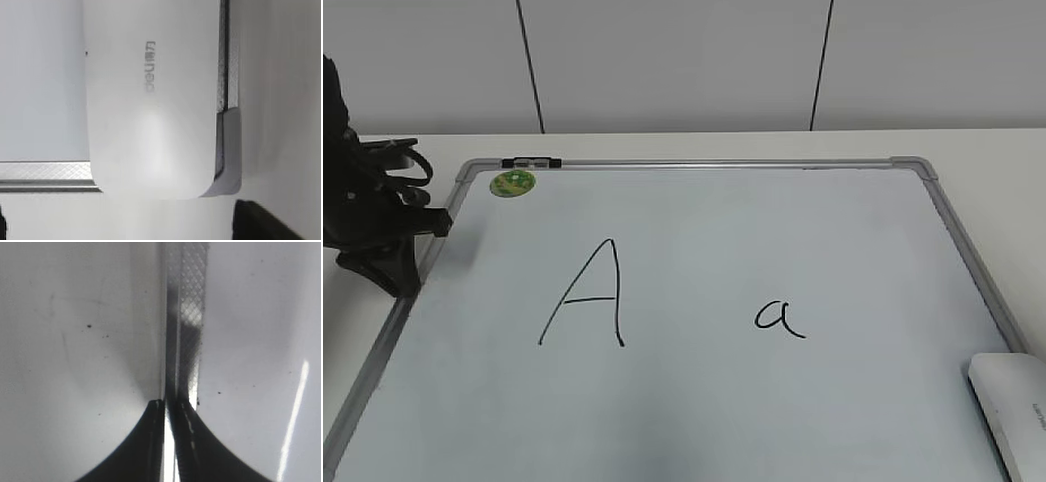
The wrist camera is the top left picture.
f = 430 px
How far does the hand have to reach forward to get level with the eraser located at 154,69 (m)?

0.115 m

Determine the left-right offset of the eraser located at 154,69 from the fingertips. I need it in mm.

22 mm to the right

